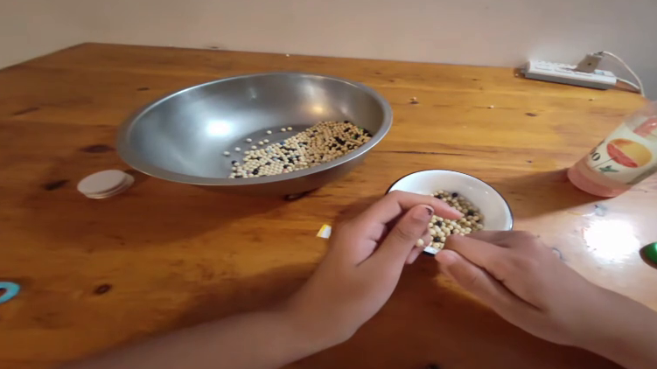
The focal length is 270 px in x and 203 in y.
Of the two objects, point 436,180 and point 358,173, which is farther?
point 358,173

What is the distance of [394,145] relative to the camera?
353 millimetres

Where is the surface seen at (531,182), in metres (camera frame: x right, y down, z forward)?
(0.240, -0.001, 0.283)

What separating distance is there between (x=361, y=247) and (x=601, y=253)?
0.247 metres

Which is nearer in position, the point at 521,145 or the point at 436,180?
the point at 436,180

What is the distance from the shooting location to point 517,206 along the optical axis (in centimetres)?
26.5

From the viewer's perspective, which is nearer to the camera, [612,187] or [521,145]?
[612,187]

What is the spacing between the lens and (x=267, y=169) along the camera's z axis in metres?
0.339

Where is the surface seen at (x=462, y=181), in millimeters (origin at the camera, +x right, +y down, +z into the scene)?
(135, -2, 258)

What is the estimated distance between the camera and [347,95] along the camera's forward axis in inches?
12.72

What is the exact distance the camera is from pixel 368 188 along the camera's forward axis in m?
0.305

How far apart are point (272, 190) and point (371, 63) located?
456mm

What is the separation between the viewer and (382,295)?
0.520ft

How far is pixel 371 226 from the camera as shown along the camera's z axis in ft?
0.534

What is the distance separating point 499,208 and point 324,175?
0.193m

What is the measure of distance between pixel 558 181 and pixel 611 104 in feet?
1.031

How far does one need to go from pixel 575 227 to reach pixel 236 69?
0.644 m

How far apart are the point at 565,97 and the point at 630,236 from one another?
0.363m

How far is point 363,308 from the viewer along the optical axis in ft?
0.521

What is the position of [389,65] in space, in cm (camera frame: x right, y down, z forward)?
(12.8, -34.2, 55.4)

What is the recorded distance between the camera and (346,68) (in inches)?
21.46
